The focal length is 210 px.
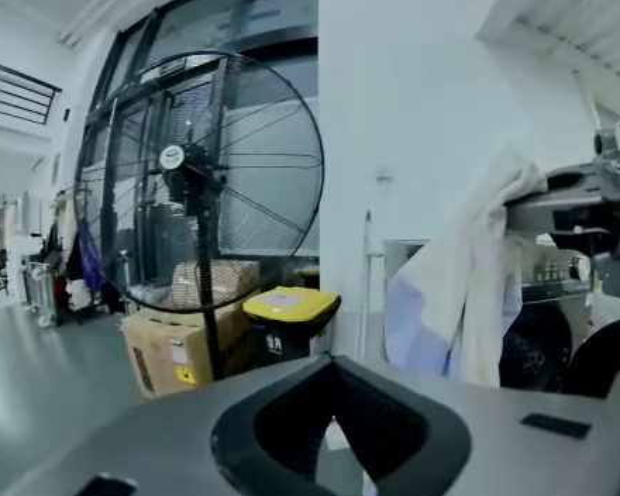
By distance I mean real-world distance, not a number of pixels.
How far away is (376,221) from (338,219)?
21.7 cm

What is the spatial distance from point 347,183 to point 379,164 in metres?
0.222

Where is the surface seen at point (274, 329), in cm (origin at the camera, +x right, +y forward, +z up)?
(-16.8, 94.3, -37.2)

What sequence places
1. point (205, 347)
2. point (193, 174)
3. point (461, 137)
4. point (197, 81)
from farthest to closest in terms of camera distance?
point (197, 81), point (461, 137), point (205, 347), point (193, 174)

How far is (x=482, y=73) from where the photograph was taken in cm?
93.4

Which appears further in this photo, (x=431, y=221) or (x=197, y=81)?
(x=197, y=81)

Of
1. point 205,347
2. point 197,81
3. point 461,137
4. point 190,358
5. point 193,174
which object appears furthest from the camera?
point 197,81

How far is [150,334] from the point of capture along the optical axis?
0.818m

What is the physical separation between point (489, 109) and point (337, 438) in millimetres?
2006

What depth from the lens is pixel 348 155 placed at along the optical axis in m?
1.167

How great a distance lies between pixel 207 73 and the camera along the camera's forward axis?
172.3cm

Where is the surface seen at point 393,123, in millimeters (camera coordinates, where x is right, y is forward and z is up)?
(488, 1100, 749)

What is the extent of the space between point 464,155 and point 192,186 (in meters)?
1.380

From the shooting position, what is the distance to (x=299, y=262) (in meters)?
1.712

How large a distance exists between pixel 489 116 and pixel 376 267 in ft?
4.068

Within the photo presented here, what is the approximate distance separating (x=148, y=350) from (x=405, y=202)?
152.6 centimetres

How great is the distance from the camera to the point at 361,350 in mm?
702

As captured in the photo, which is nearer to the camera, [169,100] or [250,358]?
[250,358]

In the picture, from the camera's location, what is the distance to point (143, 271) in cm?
195.2

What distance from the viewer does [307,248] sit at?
161.7 cm

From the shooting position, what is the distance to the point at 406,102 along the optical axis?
42.24 inches

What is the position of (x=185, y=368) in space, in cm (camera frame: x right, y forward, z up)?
(-54.2, 78.4, -51.3)

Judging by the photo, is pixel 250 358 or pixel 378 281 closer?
pixel 378 281
